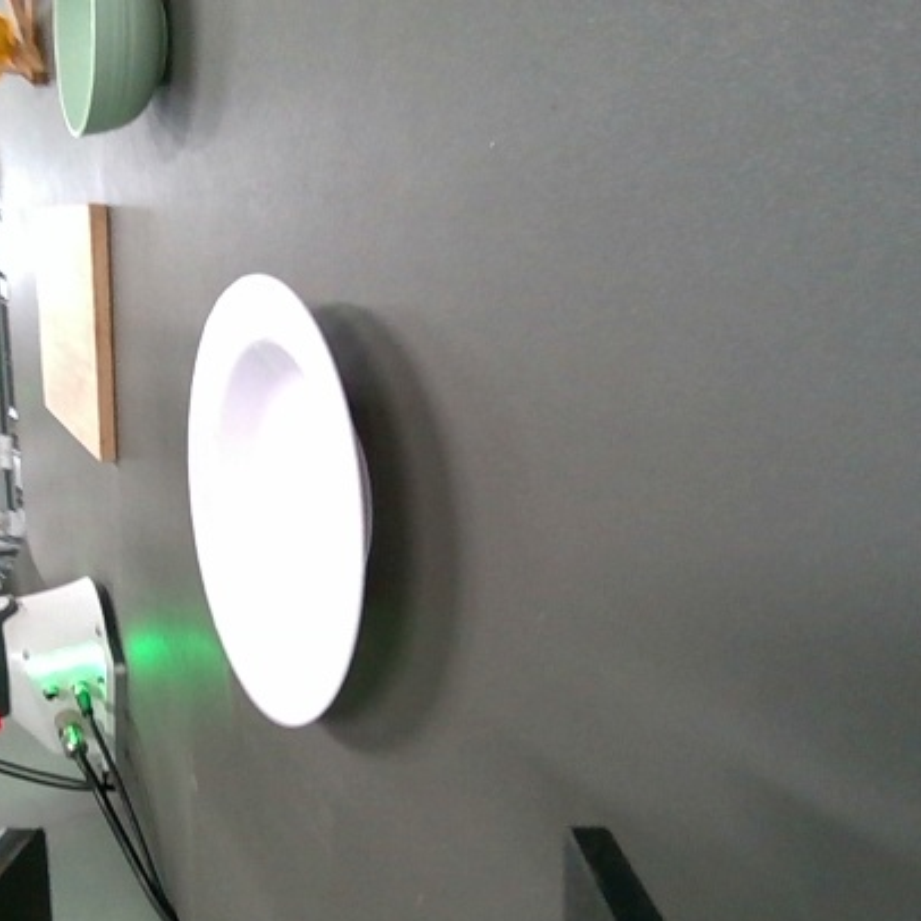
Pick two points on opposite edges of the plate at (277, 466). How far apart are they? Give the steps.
True span ≈ 20.9 cm
Opposite edges: (265, 276), (293, 725)
Apparent span = sqrt((293 - 265)^2 + (725 - 276)^2) = 450 px
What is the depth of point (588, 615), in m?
0.281
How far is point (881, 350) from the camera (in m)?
0.190
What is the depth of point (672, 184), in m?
0.234
